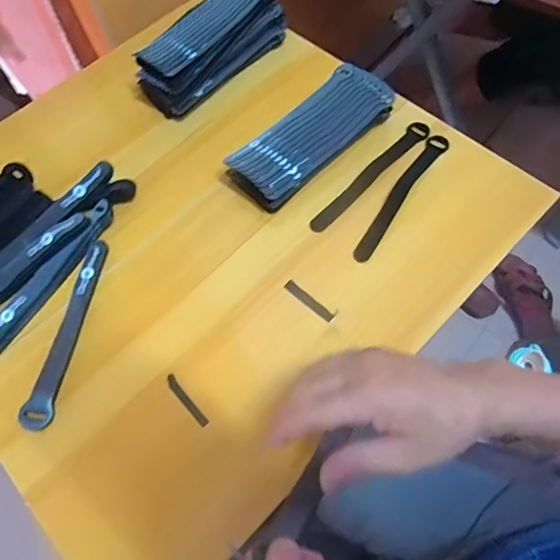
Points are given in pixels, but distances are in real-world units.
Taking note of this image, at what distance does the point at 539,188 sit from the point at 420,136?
0.147m

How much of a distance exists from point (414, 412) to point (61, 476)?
0.323 metres

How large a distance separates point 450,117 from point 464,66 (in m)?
0.204

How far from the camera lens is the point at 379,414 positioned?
11.87 inches

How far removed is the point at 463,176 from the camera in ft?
1.810

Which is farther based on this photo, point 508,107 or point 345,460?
point 508,107

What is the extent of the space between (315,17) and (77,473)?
105.7 centimetres

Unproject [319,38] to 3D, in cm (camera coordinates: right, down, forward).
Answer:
(9.6, -57.9, 112.6)

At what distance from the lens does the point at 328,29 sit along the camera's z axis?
3.632 ft

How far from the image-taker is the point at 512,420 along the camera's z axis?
1.014 ft

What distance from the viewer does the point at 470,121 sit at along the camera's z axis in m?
1.010

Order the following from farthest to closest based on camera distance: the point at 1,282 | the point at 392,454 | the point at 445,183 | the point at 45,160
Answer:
1. the point at 45,160
2. the point at 445,183
3. the point at 1,282
4. the point at 392,454

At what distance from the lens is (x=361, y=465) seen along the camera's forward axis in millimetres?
298

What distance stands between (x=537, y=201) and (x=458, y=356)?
18.50 inches

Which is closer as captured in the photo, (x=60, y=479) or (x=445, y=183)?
(x=60, y=479)

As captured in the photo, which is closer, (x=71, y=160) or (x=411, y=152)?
(x=411, y=152)

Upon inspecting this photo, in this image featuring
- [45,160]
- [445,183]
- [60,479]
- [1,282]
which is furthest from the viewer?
[45,160]

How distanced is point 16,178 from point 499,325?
0.882 meters

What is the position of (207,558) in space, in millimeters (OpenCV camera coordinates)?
(-62, 238, 401)

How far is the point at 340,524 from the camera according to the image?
490mm

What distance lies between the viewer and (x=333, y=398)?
314mm

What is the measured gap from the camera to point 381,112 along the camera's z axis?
0.552 meters

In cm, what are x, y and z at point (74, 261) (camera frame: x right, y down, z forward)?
(-22.6, -2.0, 52.1)
